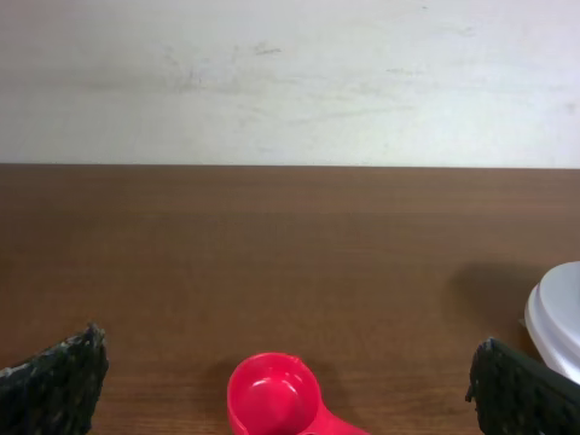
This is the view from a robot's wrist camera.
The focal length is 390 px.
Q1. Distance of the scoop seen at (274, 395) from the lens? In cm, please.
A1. 26.4

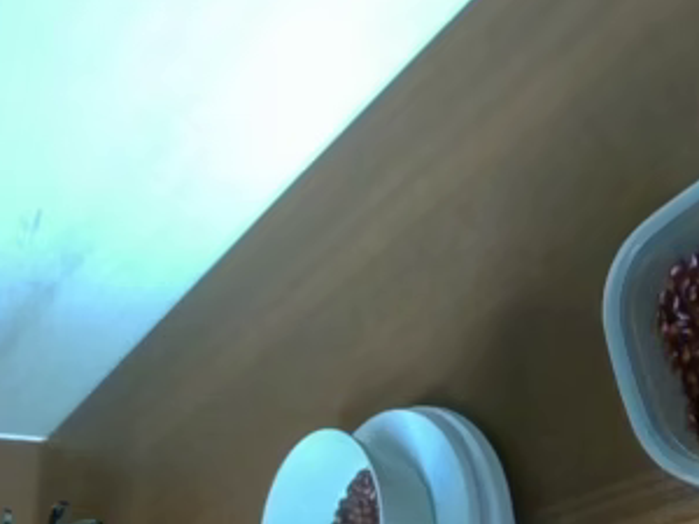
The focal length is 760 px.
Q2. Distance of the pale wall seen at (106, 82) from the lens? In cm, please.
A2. 64.6

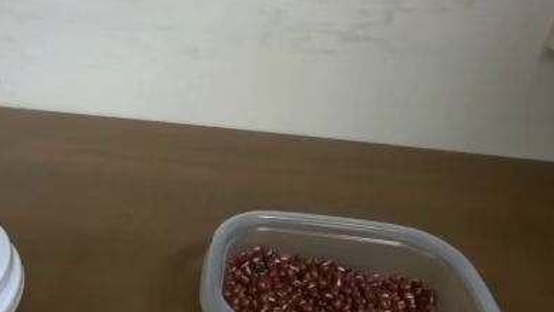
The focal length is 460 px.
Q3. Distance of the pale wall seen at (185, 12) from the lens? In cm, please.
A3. 56.3

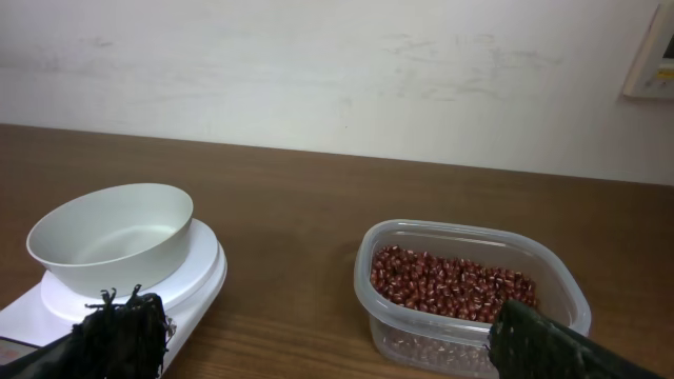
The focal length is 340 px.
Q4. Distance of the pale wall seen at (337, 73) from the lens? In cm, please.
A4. 57.1

